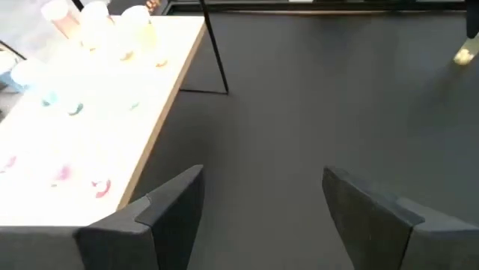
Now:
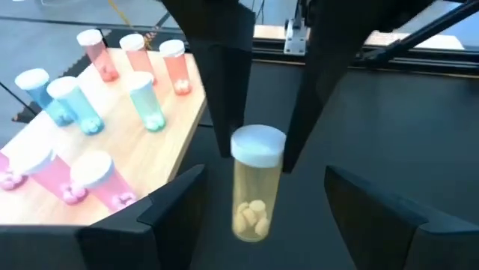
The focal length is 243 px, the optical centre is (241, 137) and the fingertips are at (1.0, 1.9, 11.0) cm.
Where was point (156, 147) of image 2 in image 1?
[130, 125]
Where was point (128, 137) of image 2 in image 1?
[104, 117]
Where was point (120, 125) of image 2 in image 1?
[97, 105]
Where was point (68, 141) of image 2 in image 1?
[49, 124]
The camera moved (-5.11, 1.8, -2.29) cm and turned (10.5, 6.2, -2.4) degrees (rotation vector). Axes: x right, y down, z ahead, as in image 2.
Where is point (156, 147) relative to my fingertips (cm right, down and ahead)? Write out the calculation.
Match in image 1: (130, 125)
Lens distortion: small
Corrected for the turn = (130, 125) rotated by (-10.5, -6.2, 2.4) degrees = (95, 165)
Disparity in x = 95 - 156 = -61 px
Pixels from centre = 95 - 241 = -146 px
Depth = (focal length × move right - pixels from centre × move ahead) / disparity = (243 × (-5.11) - (-146) × (-2.29)) / (-61) = (-1241.73 - 334.34) / (-61) = -1576.07 / (-61) = 25.8 cm
Right of the camera = (x - centre x) × depth / focal length = (156 - 241) × 25.8 / 243 = -9.0 cm
Down from the camera = (y - centre y) × depth / focal length = (147 - 137) × 25.8 / 243 = 1.1 cm
Offset = (right, down, depth) - fingertips = (-9.0, 1.1, 25.8) - (1.0, 1.9, 11.0) = (-10.0, -0.8, 14.8) cm
Would closing now pinch that exact spot? no
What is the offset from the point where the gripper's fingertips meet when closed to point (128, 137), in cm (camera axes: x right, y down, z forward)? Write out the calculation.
Match in image 1: (104, 117)
Lens distortion: small
Corrected for the turn = (104, 117) rotated by (-10.5, -6.2, 2.4) degrees = (67, 155)
Disparity in x = 67 - 128 = -61 px
Pixels from centre = 67 - 241 = -174 px
Depth = (focal length × move right - pixels from centre × move ahead) / disparity = (243 × (-5.11) - (-174) × (-2.29)) / (-61) = (-1241.73 - 398.46) / (-61) = -1640.19 / (-61) = 26.9 cm
Right of the camera = (x - centre x) × depth / focal length = (128 - 241) × 26.9 / 243 = -12.5 cm
Down from the camera = (y - centre y) × depth / focal length = (137 - 137) × 26.9 / 243 = 0.0 cm
Offset = (right, down, depth) - fingertips = (-12.5, 0.0, 26.9) - (1.0, 1.9, 11.0) = (-13.5, -1.9, 15.9) cm
Would closing now pinch that exact spot? no
